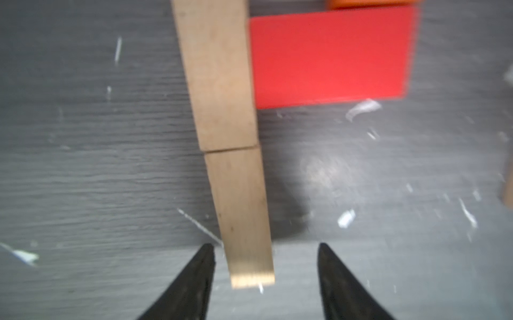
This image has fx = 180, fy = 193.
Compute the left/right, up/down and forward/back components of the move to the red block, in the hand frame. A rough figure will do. 25mm to the right, 88mm up, 13mm forward
